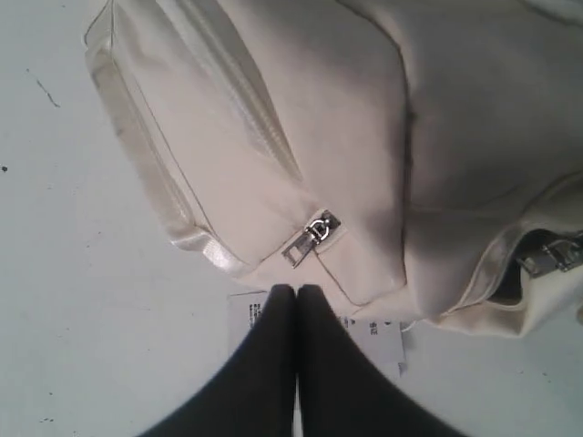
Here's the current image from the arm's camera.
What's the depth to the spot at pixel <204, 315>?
about 29.3 centimetres
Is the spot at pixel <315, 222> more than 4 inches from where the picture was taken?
yes
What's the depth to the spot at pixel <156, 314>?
about 29.5 centimetres
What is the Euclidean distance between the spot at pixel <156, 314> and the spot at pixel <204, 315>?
about 3.2 centimetres
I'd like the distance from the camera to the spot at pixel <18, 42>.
about 34.6 centimetres
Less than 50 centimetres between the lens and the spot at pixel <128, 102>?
yes
